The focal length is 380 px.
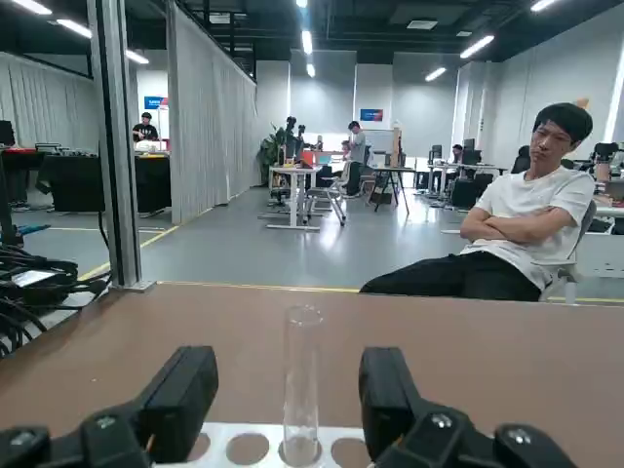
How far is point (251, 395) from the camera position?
39.7cm

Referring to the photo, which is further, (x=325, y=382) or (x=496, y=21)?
(x=496, y=21)

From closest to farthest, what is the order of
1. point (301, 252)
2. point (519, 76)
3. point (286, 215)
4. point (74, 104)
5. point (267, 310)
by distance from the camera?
point (267, 310) < point (301, 252) < point (286, 215) < point (519, 76) < point (74, 104)

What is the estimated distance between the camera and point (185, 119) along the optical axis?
191.36 inches

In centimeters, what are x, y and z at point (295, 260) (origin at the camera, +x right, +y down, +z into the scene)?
(-17.7, 21.1, 350.1)

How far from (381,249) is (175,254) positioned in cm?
208.3

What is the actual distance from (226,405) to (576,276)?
151.9 centimetres

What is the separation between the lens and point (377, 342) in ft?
1.684

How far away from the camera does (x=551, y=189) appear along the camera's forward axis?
57.65 inches

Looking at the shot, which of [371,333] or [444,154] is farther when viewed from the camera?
[444,154]

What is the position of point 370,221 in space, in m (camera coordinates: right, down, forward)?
(0.788, -0.233, 5.420)

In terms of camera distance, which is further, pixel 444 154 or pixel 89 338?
pixel 444 154

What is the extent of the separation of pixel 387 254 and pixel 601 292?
176.8 centimetres

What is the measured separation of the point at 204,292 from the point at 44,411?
1.045 ft

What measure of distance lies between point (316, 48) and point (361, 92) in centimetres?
116.8

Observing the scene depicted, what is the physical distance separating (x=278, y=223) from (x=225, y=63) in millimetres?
3075

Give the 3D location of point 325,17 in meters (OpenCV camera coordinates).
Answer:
(0.180, -3.927, 6.651)

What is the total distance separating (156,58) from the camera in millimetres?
6801

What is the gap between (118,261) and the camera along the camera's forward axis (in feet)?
2.127

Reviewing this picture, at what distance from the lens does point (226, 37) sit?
709.5 cm

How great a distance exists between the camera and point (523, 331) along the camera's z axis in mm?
559

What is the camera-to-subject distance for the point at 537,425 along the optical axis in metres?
0.366

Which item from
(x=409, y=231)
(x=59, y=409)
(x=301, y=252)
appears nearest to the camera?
(x=59, y=409)
